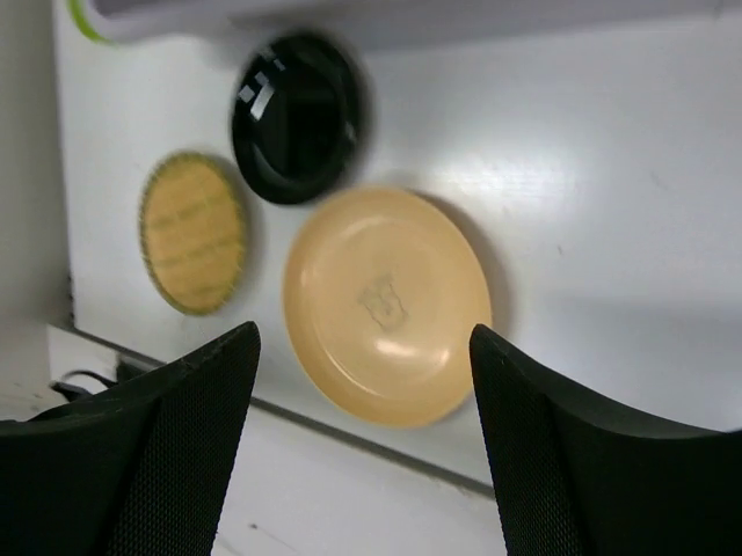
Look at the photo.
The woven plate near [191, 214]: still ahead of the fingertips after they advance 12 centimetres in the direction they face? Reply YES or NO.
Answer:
YES
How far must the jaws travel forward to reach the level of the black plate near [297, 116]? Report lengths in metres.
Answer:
0.294 metres
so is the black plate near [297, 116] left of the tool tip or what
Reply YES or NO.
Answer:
YES
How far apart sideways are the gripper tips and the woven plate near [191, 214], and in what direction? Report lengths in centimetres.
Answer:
left by 20.6 centimetres
